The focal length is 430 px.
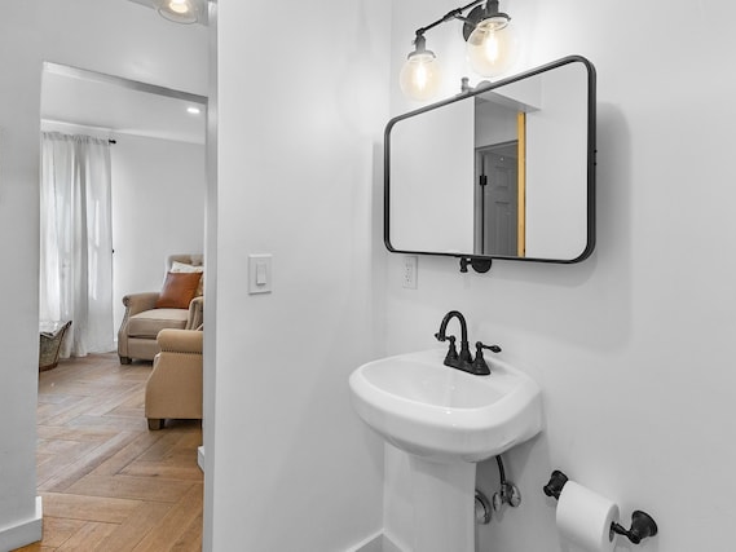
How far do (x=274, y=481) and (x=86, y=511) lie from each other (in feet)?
4.18

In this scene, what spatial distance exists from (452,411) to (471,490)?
16.1 inches

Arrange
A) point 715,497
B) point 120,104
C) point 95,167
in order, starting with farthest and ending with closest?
point 95,167
point 120,104
point 715,497

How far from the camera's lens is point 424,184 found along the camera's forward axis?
1.49 meters

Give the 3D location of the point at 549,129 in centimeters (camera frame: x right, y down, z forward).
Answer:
(47, -38, 111)

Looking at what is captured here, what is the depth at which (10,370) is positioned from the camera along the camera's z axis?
177 centimetres

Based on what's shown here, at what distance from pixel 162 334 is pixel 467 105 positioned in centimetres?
233

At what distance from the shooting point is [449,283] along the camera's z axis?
148 centimetres

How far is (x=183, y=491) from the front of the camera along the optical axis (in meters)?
2.24

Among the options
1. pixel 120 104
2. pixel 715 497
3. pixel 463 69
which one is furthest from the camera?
pixel 120 104

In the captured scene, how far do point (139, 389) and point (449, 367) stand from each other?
11.0 ft

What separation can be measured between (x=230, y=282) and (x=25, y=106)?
49.8 inches

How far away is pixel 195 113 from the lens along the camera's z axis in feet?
13.6

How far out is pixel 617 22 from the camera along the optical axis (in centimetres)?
102

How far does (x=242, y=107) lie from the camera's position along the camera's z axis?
1.30 metres

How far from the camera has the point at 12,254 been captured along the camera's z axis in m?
1.75

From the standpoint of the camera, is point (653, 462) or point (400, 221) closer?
point (653, 462)

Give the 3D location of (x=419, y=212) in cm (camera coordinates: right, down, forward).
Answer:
(18, -22, 150)

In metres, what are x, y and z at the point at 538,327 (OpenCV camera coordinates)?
(0.48, 0.14, 1.21)

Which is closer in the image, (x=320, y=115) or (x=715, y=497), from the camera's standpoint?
(x=715, y=497)

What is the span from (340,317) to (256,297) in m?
0.34

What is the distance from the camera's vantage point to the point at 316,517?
1.54 m

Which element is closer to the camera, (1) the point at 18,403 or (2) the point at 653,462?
(2) the point at 653,462
